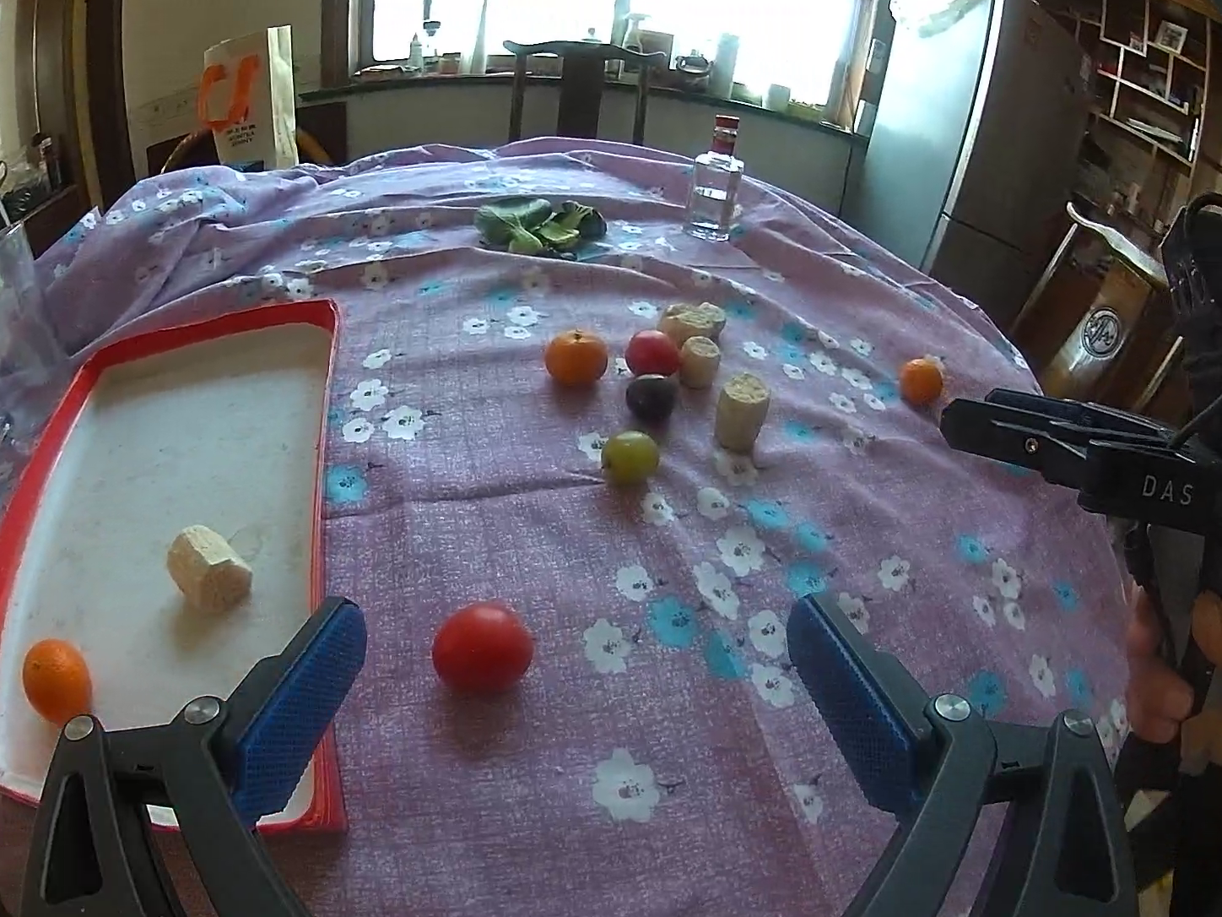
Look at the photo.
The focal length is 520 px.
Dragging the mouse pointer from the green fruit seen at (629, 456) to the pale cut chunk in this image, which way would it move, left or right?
left
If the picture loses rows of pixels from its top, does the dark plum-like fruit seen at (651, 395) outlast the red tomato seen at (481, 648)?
no
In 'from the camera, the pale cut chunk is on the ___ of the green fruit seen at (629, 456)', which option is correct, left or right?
left
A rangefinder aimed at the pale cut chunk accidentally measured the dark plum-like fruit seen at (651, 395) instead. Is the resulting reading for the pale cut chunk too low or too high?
too high
